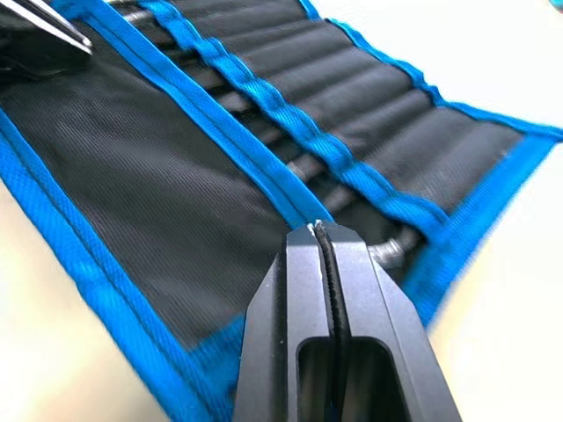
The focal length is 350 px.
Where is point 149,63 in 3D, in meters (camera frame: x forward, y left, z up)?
(0.138, 0.053, 0.058)

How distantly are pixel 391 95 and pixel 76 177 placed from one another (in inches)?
5.27

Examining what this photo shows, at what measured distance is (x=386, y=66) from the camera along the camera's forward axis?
0.172m

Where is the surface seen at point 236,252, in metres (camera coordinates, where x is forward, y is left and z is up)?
(0.101, 0.013, -0.013)

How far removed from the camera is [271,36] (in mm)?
171

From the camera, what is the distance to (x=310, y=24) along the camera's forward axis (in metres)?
0.187

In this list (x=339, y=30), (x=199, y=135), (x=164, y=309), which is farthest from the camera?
(x=339, y=30)

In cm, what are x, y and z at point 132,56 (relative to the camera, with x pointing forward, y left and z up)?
(13.8, 6.0, 6.1)

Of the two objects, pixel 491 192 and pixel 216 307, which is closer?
pixel 216 307

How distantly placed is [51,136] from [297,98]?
0.090m

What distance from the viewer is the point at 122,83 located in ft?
0.431

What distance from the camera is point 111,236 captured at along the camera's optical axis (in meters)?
0.095

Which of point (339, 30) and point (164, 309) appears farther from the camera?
point (339, 30)

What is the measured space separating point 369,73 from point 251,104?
0.216ft

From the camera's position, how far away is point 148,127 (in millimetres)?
122

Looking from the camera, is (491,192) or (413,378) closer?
(413,378)

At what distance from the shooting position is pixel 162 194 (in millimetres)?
106

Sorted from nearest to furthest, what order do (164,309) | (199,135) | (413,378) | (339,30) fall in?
(413,378)
(164,309)
(199,135)
(339,30)

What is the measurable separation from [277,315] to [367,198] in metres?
0.065

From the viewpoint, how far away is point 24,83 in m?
0.121

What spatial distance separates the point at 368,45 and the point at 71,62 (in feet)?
0.456

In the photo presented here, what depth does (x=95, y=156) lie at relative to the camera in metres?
0.109

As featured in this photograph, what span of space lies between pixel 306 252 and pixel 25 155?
0.302 ft
